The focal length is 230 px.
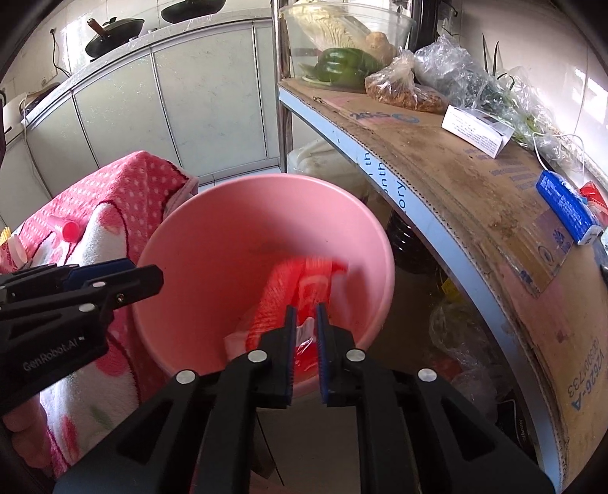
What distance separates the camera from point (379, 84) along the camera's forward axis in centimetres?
24.4

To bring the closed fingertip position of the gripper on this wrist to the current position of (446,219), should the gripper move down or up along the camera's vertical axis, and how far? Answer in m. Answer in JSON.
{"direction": "up", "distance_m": 0.056}

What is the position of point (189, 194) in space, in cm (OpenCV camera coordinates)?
(-17.3, -8.4, 31.5)

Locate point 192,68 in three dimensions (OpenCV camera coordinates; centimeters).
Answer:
(-41.9, -68.3, 60.0)

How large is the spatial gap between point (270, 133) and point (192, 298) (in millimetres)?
905

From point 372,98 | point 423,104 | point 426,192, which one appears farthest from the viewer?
point 372,98

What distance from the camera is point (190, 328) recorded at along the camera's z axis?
21.6 centimetres

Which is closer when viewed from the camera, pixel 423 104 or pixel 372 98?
pixel 423 104

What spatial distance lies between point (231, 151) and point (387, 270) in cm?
98.2

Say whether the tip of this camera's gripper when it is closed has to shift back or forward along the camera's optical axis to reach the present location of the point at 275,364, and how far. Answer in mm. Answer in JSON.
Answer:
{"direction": "back", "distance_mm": 51}

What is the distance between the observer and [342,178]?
46.7 cm

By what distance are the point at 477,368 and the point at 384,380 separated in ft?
1.031

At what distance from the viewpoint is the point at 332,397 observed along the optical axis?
6.5 centimetres

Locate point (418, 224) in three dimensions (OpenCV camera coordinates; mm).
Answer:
(90, -21, 168)

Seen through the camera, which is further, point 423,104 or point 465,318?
point 465,318

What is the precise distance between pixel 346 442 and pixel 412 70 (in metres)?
0.667

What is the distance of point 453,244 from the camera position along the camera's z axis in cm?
12.6

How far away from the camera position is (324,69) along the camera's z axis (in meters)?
0.298

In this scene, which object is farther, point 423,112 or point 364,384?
point 423,112

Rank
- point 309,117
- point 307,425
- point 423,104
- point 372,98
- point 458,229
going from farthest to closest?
point 307,425 → point 309,117 → point 372,98 → point 423,104 → point 458,229

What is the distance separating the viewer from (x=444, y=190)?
0.130 m

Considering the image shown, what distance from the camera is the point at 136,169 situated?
0.222 m

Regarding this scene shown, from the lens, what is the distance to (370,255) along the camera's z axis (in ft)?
0.666

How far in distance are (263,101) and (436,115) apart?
0.804 m

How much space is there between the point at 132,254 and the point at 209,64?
33.39 inches

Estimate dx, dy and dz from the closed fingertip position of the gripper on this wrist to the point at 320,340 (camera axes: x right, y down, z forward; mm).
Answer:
(5, 0, -39)

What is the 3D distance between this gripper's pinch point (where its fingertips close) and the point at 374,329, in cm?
4.3
